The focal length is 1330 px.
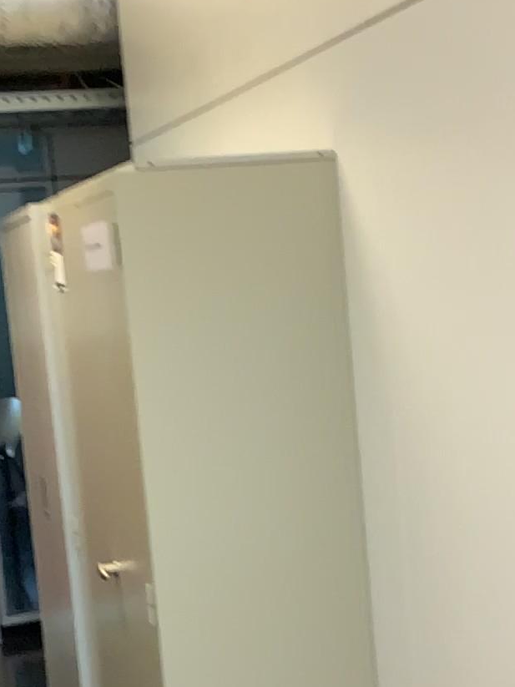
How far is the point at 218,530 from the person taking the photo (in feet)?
9.56

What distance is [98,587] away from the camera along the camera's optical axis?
3320 mm

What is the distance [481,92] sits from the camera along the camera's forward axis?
2.29 metres

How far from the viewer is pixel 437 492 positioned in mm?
2620

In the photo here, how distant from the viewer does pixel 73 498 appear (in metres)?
3.74

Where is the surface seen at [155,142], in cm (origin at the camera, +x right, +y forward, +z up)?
(-33, 433, 64)

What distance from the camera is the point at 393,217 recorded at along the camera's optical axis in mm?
2697

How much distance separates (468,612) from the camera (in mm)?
2532

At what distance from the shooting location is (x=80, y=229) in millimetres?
3402

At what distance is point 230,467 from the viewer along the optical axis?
2917mm

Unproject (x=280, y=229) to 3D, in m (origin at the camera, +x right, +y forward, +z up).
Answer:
(0.05, 2.94, 0.25)
